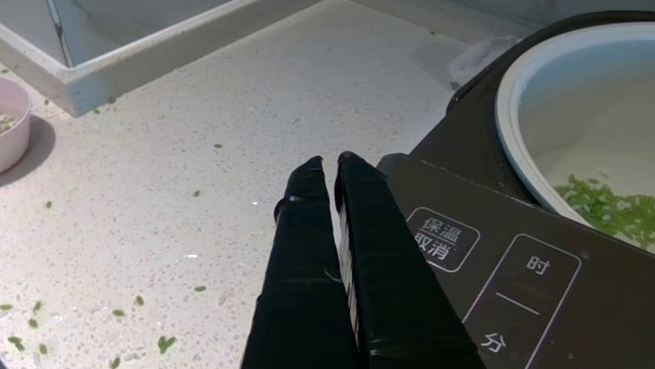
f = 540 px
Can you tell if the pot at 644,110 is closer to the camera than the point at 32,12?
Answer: Yep
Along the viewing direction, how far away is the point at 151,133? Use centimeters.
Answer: Roughly 50.6 cm.
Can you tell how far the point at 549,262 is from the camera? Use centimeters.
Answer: Looks like 16.5 cm.
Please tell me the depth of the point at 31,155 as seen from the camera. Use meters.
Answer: It's roughly 0.475 m from the lens.
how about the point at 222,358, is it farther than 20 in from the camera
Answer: Nope
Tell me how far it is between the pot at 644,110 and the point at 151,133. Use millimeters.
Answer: Close to 402 mm.
